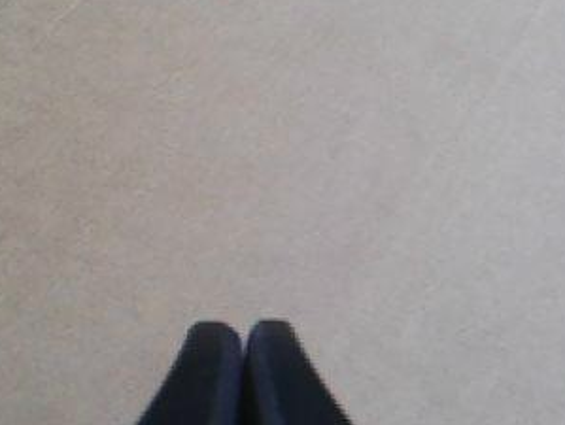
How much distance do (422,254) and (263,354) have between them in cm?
19.7

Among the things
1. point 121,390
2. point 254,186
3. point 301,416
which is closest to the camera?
point 301,416

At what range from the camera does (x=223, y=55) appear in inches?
13.49

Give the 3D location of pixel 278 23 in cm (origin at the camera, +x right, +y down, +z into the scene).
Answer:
(-0.1, -7.2, 35.2)

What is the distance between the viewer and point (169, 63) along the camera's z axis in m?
0.339

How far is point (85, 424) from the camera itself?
26.6 cm

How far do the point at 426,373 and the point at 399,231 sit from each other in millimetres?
48

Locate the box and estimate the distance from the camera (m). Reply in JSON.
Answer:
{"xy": [246, 53], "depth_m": 0.344}

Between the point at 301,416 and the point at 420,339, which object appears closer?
the point at 301,416

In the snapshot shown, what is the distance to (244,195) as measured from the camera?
1.014ft

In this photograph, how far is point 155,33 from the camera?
347 mm

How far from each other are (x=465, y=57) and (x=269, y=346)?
25.6 cm

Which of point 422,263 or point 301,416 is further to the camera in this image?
point 422,263

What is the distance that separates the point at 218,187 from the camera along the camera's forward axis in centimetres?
31.0

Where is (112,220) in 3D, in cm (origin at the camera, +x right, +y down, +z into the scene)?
(-5.5, 0.3, 30.2)

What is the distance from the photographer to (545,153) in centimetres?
32.3

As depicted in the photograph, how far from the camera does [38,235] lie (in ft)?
0.978

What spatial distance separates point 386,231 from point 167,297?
0.073 metres
